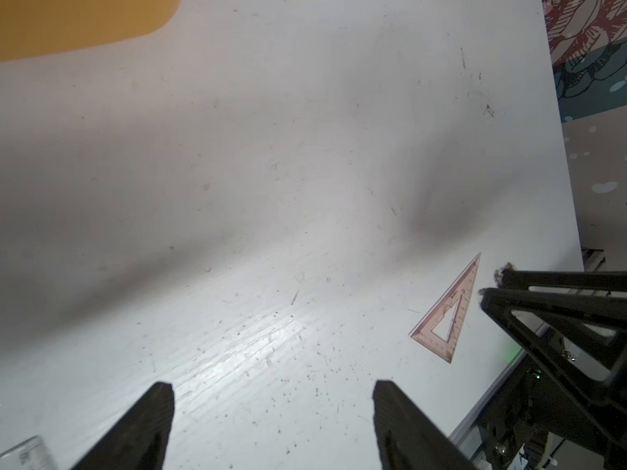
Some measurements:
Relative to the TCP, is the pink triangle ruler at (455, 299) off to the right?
yes

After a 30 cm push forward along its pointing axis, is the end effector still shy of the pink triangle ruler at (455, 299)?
no

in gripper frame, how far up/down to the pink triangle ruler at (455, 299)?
down by 9.4 cm

